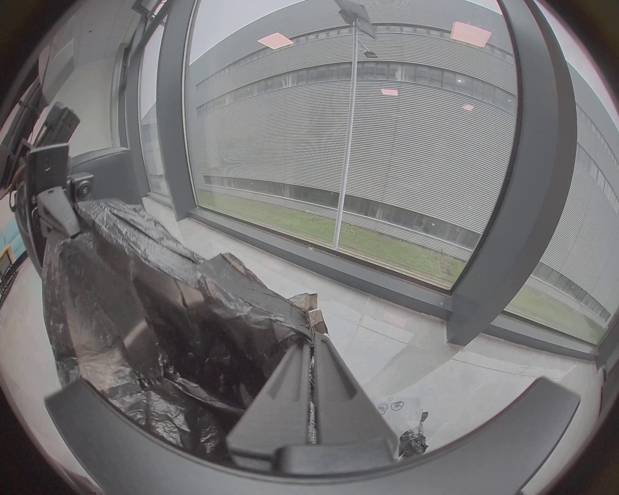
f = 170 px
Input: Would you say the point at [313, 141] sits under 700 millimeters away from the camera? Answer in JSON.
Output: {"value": true}
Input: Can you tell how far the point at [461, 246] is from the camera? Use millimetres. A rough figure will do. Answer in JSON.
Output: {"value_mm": 358}
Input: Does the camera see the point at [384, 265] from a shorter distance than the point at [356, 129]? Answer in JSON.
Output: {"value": false}
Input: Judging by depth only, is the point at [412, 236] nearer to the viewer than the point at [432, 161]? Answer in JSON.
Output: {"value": false}
